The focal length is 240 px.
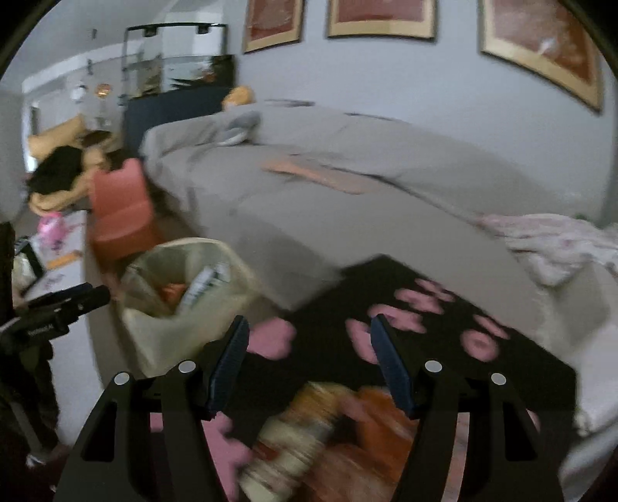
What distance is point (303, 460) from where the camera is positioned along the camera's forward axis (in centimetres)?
15.9

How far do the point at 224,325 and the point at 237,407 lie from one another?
0.127 m

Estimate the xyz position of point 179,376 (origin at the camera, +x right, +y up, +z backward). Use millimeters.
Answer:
(-44, -40, -65)

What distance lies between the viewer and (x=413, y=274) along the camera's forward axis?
0.439 metres

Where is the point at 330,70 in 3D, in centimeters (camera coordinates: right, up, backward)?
(13.1, 116.1, -112.8)

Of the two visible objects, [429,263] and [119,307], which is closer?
[119,307]

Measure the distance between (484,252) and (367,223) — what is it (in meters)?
0.386

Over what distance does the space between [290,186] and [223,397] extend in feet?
2.792

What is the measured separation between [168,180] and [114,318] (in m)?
0.843

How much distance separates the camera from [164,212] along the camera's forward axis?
1474 millimetres

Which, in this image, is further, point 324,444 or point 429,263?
point 429,263

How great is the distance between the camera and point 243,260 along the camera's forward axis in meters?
0.855

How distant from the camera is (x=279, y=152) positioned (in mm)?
1202

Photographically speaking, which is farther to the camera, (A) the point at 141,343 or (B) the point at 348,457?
(A) the point at 141,343

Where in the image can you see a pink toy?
(52, 228)

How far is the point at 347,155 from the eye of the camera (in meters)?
1.074

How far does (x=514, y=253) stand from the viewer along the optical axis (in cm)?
60.4

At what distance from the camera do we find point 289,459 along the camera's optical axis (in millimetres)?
160
